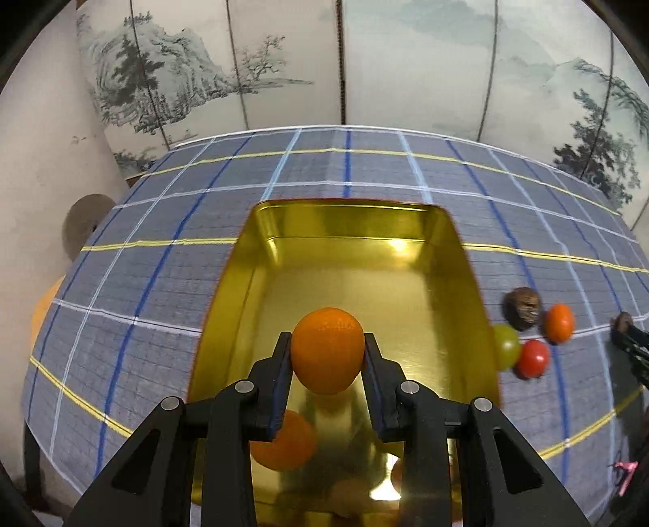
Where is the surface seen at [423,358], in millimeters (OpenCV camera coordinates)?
(74, 62, 169)

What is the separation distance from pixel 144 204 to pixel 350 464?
453 millimetres

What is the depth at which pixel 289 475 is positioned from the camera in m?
0.122

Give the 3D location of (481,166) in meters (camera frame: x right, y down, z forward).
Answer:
(0.282, -0.196, 0.355)

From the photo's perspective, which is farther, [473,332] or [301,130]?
[301,130]

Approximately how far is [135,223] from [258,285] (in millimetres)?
268

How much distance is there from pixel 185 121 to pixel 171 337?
3.956 ft

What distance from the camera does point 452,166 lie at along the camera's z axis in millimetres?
346

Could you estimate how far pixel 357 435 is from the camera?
0.455 ft

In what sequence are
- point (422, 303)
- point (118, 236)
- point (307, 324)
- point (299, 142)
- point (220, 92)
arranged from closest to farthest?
point (307, 324)
point (422, 303)
point (118, 236)
point (299, 142)
point (220, 92)

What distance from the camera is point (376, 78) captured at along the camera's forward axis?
59.3 centimetres

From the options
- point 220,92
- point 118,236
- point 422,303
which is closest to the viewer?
point 422,303

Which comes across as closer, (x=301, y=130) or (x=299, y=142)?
(x=299, y=142)

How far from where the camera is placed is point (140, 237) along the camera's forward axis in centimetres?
27.7

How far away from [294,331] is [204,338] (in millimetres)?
66

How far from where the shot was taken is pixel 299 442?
115 mm

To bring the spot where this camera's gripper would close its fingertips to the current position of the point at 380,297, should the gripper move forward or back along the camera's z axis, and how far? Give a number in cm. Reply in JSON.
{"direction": "forward", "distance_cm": 7.3}

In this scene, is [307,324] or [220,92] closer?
[307,324]

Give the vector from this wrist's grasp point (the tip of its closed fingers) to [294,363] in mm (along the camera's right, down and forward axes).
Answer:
(-13, 4, -28)

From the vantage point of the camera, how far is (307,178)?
32.6 cm

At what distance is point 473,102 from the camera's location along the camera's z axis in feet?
1.884

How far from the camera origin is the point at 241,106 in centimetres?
86.4

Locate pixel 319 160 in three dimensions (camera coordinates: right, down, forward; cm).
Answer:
(-0.8, -17.8, 35.9)

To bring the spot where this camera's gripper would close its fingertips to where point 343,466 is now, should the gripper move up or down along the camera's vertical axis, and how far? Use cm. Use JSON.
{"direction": "down", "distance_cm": 8.9}

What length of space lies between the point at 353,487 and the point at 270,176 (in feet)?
1.199

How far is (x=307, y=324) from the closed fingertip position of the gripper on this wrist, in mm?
30

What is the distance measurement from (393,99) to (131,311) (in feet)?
2.829
